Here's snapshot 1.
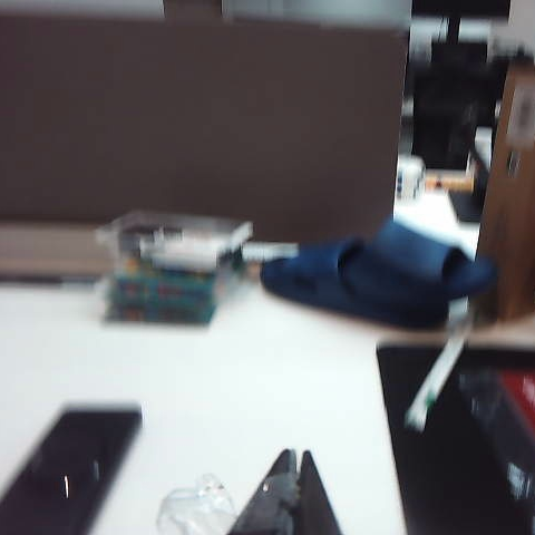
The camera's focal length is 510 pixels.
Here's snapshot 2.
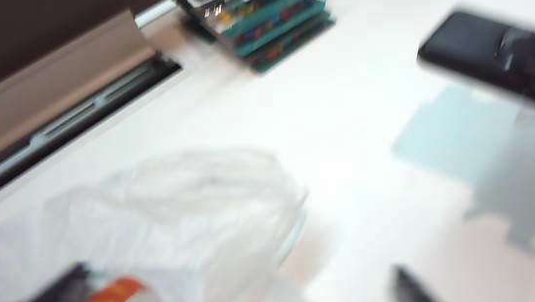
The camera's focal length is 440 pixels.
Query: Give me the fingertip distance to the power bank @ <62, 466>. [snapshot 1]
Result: I'd put it at 14.2 inches.
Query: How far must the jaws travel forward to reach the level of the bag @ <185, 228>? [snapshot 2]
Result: Around 7.9 inches to go.
